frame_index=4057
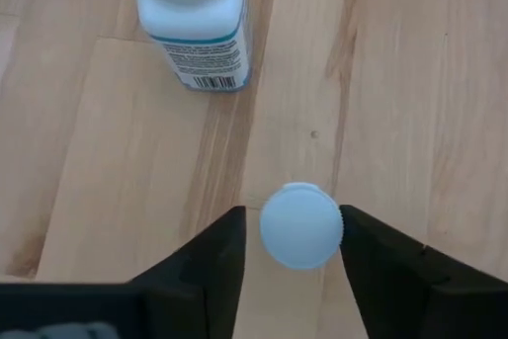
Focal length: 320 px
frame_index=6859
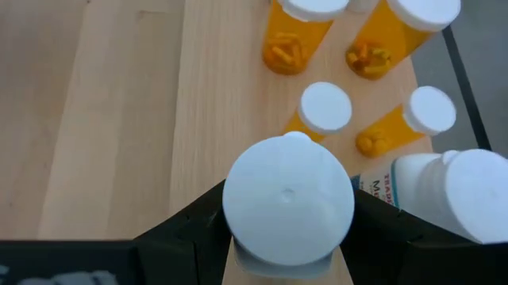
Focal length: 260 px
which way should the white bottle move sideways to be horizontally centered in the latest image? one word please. left
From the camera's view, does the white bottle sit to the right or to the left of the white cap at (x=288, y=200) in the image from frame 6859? right
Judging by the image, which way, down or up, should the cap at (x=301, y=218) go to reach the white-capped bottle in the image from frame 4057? up
